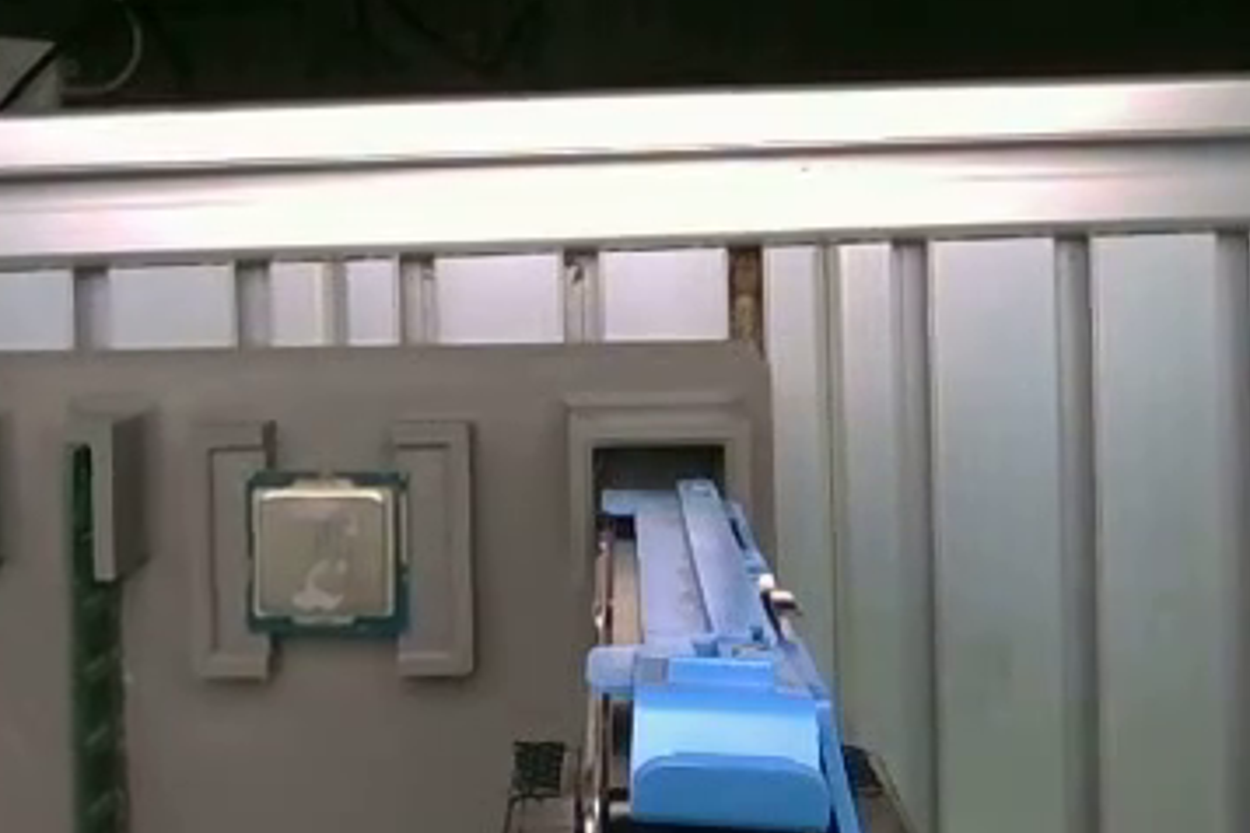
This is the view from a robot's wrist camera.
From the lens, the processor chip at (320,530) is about 31.7 cm away.
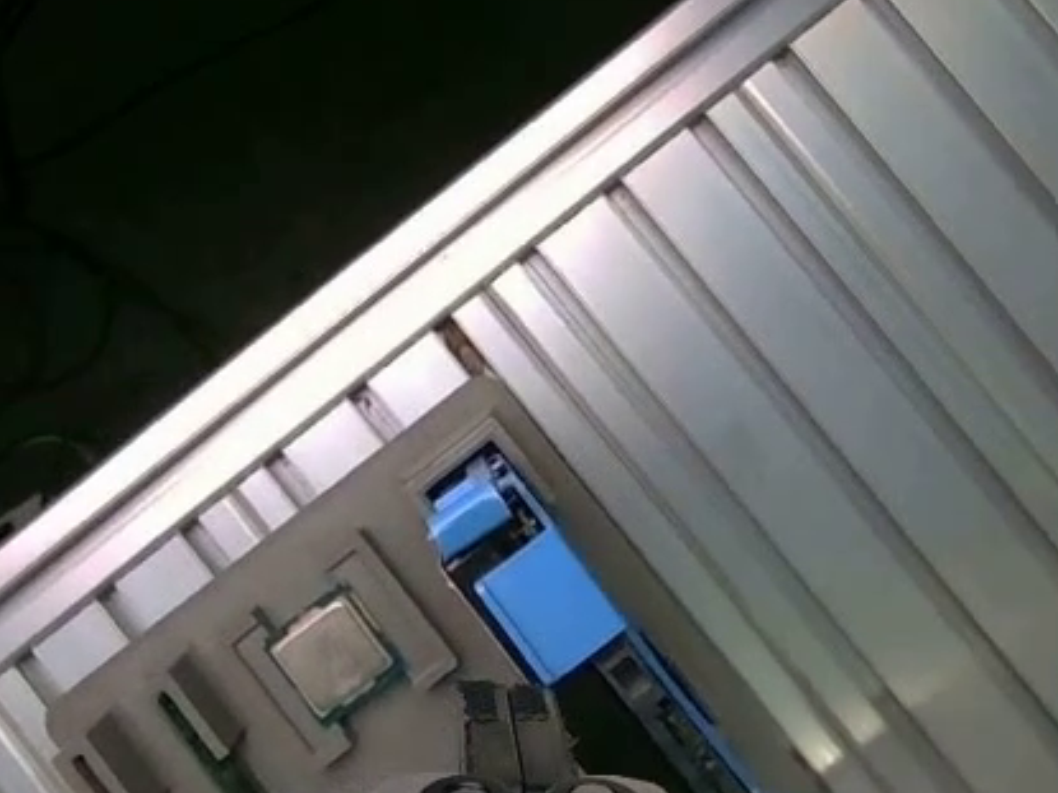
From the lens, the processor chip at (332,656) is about 34.9 cm away.
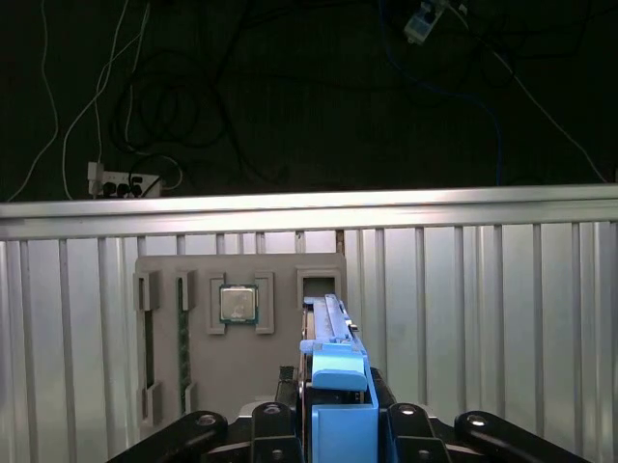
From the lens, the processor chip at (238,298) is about 36.3 cm away.
